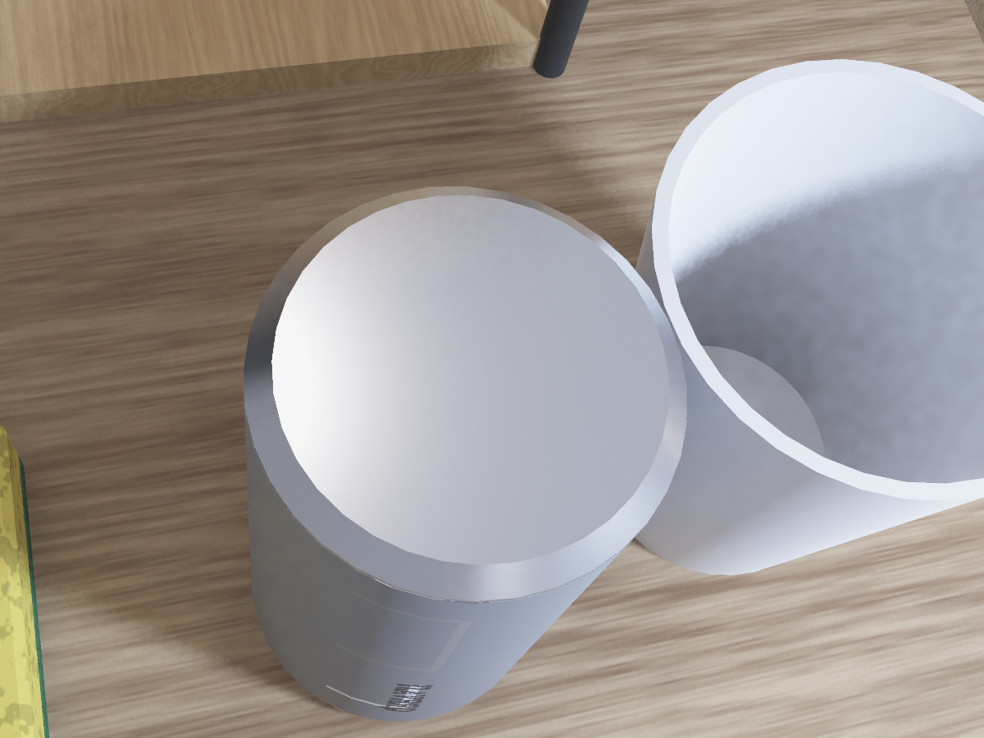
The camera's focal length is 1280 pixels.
Is the can located at <447, 441> at a shallower depth than the cup located at <821, 312>? True or false? true
What is the distance between the camera and pixel <448, 6>? (in cm) 34.8
So how far away from us is pixel <711, 556> in this picture? (in cm) 28.8
